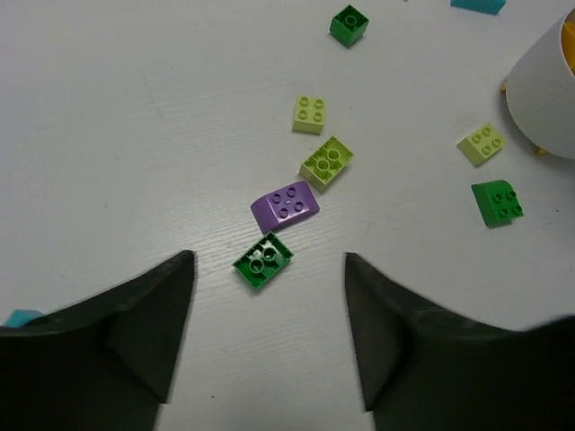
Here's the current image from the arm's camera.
[request] If the camera photo were rotated 180 degrees, which side of the purple brick at (x=288, y=206) would the green lego at (x=496, y=197) appear on: left or right?
[reply] Left.
[request] Shifting the gripper to the camera's right: is that moving closer to the dark green brick at (x=348, y=26)?
[reply] Yes.
[request] If someone accidentally deleted half the image and the green lego at (x=496, y=197) survived, which half went, left or right?
[reply] Left.
[request] Taking image rows numbered from the bottom, is the row of the green lego at (x=496, y=197) minus the row of the dark green brick at (x=348, y=26) positive or negative?
[reply] Negative.
